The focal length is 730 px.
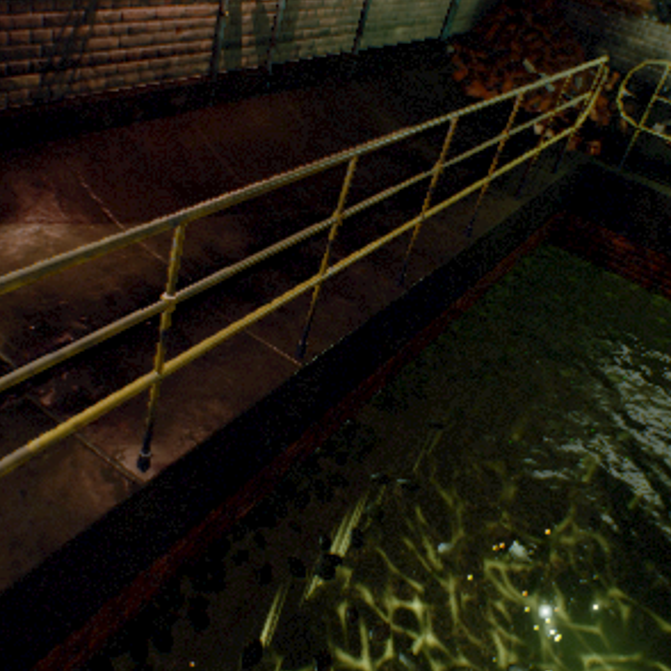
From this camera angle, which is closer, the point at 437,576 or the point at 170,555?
the point at 170,555

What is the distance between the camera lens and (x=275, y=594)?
6.72 metres

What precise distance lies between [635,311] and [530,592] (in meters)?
3.89

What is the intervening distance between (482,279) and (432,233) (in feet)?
5.60

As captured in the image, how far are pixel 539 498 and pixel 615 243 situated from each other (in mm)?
3844

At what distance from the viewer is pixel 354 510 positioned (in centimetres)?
790

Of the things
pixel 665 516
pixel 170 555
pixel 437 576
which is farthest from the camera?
pixel 665 516

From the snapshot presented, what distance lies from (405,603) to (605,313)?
441 centimetres

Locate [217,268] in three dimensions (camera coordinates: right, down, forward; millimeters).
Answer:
(-753, -444, 4626)

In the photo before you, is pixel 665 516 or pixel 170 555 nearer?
pixel 170 555

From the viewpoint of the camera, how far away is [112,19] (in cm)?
469

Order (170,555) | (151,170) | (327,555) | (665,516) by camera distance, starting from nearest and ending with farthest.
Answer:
(170,555) → (327,555) → (151,170) → (665,516)

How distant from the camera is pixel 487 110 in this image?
8986 mm

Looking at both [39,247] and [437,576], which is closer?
[39,247]

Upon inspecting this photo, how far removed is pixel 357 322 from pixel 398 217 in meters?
1.74

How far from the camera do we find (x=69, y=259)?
2.21 metres

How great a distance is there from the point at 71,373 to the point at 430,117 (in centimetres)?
563

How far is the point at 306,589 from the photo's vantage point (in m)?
7.85

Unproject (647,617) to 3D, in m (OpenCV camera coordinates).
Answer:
(3.99, 3.57, 9.73)

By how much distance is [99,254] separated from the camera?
230 centimetres

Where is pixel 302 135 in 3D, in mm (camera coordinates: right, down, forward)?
(-300, -1804, 6410)

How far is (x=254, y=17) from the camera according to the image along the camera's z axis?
5.89 meters

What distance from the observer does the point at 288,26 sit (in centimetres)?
635
